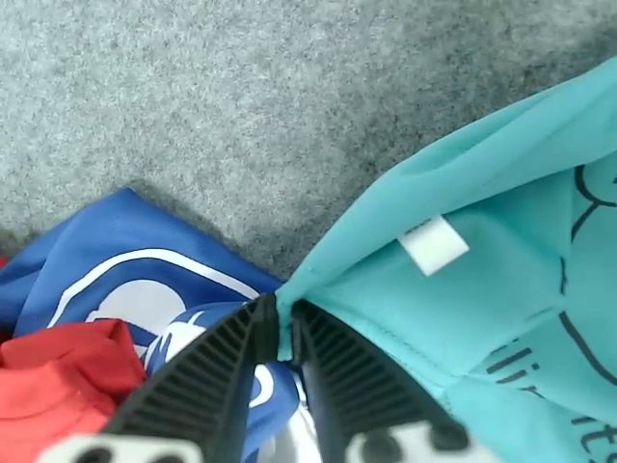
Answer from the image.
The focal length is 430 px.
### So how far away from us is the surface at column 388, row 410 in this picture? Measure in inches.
3.3 in.

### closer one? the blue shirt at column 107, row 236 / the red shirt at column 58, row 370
The red shirt.

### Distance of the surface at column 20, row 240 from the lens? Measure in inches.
Around 9.7 in.

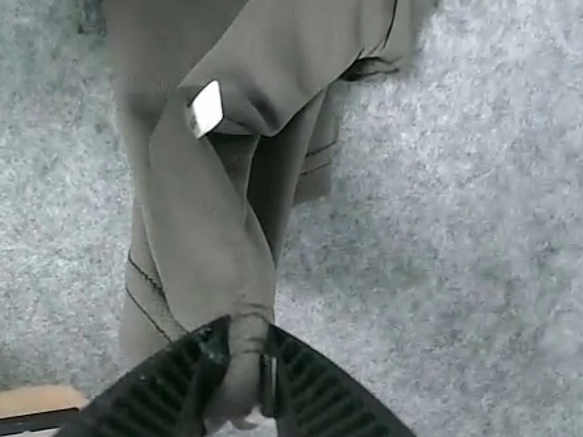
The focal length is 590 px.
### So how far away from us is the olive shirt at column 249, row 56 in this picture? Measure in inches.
8.6 in.

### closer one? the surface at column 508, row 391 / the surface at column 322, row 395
The surface at column 322, row 395.

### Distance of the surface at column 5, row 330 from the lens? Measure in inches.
Around 9.4 in.

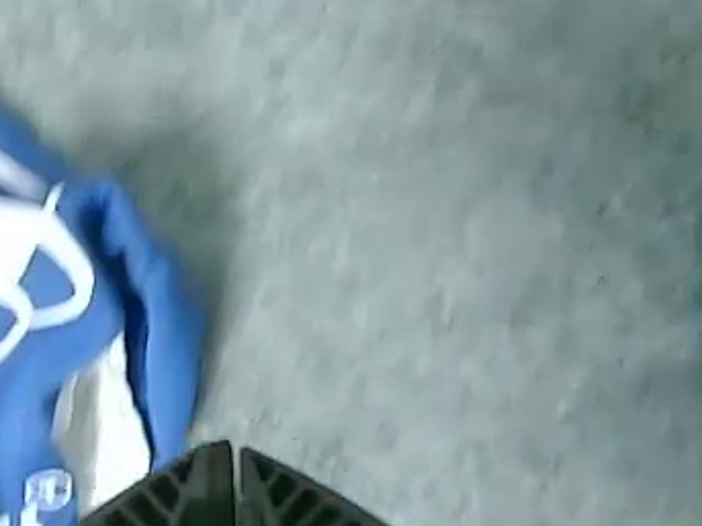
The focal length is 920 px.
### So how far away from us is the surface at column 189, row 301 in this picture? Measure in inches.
9.7 in.

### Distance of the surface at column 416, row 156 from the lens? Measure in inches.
Around 11.0 in.

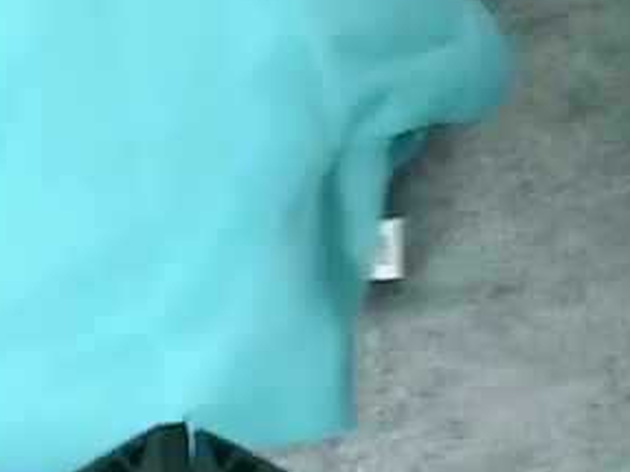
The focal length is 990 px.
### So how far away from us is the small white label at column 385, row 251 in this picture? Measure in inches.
8.1 in.

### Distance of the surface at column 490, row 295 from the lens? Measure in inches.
Around 10.4 in.

